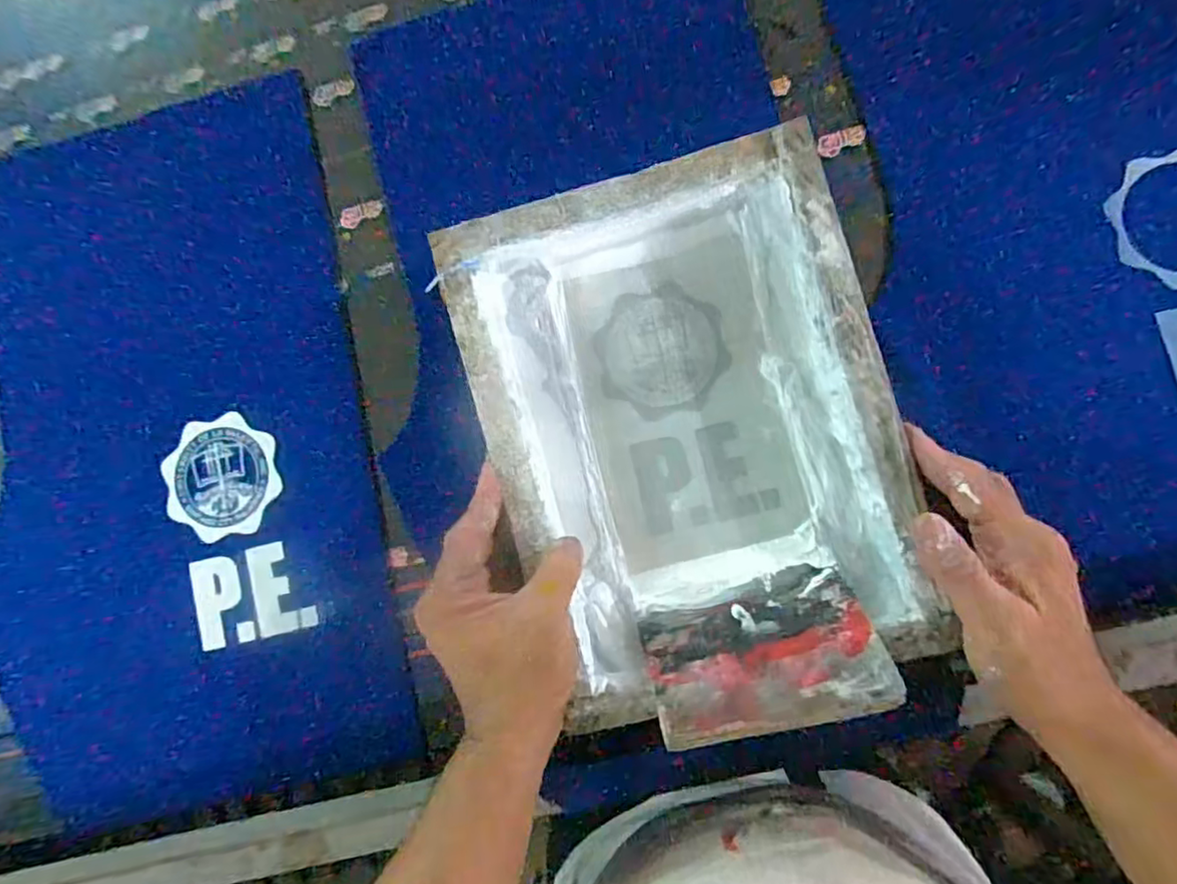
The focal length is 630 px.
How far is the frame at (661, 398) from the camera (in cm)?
39.9
